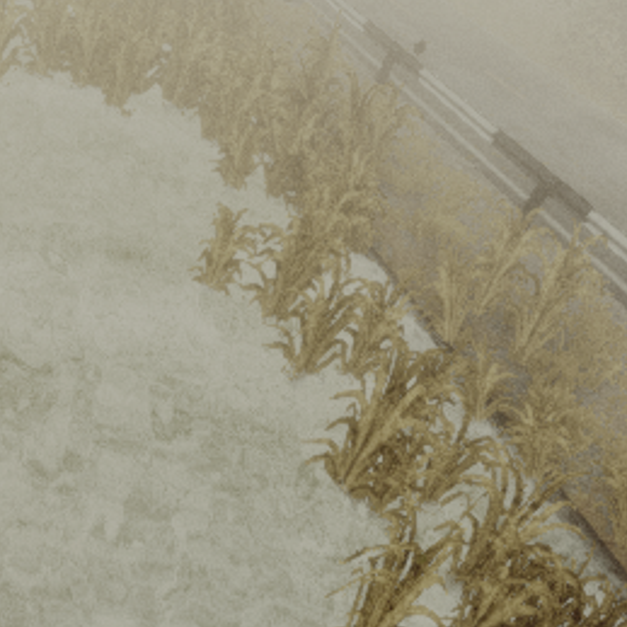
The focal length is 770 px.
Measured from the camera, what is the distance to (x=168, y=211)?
401 inches

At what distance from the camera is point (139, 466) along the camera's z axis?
678 cm

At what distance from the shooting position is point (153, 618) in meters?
5.76

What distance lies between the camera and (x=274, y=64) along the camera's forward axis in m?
12.3

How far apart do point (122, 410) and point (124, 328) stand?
1.19 meters

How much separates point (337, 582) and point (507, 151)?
28.6 ft

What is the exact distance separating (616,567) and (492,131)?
7.95m

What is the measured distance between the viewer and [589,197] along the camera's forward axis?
559 inches

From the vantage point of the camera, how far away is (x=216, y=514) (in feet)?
22.0

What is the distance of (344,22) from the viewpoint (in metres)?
18.6

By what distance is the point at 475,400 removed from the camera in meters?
8.35

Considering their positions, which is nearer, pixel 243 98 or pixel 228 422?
pixel 228 422

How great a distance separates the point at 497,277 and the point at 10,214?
5.86 meters

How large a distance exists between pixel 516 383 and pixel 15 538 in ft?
18.5

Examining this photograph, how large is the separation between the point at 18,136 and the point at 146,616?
7.11 meters

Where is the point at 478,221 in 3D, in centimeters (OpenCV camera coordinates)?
(248, -146, 1208)

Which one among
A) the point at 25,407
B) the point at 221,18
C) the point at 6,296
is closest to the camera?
the point at 25,407

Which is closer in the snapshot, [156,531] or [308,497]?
[156,531]

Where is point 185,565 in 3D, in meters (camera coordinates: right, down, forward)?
(-1.04, 1.96, 6.20)

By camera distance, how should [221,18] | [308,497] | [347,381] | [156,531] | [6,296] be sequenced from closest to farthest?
[156,531] → [308,497] → [6,296] → [347,381] → [221,18]

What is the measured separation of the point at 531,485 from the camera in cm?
812

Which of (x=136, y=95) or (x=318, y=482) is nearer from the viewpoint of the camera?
(x=318, y=482)

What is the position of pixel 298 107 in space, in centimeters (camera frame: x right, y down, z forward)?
(-25, -304, 1114)
